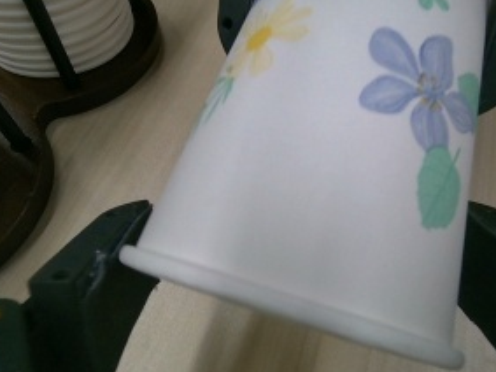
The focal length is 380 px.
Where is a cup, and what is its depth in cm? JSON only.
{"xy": [328, 162], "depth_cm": 5.2}
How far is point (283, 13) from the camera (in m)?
0.063
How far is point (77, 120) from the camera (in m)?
0.185
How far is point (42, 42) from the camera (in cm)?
16.4
